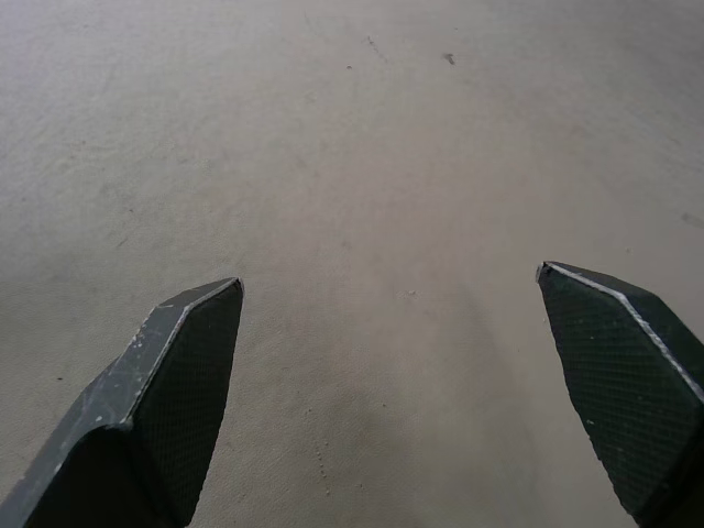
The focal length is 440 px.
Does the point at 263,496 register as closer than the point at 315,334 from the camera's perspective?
Yes

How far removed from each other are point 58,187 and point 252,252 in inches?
2.61

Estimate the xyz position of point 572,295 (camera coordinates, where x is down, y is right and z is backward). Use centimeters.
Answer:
(0.6, 4.5, -8.8)

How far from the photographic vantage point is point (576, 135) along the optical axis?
0.628 ft

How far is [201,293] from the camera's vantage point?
8.4 cm

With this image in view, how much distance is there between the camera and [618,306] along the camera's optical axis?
73 millimetres

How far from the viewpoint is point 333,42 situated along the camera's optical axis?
0.199m

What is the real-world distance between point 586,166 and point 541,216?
0.130 feet

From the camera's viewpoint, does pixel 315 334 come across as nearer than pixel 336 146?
Yes

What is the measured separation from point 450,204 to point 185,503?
0.424ft

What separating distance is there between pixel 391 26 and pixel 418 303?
151mm

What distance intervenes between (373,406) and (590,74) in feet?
0.679

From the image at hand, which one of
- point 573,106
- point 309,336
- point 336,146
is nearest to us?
point 309,336

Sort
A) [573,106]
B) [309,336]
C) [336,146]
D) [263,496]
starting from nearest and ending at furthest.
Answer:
[263,496], [309,336], [336,146], [573,106]

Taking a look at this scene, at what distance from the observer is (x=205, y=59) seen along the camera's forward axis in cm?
17.8

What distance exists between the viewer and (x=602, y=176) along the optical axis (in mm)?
180

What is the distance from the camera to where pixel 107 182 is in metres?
0.143

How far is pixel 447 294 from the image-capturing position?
143 mm

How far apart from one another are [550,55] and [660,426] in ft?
0.720

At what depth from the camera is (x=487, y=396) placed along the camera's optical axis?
4.94 inches

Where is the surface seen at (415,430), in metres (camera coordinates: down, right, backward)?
(0.045, 0.017, -0.119)

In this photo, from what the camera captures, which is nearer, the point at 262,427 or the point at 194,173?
the point at 262,427

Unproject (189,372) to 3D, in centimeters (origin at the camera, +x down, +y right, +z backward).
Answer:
(1.8, -2.7, -7.1)
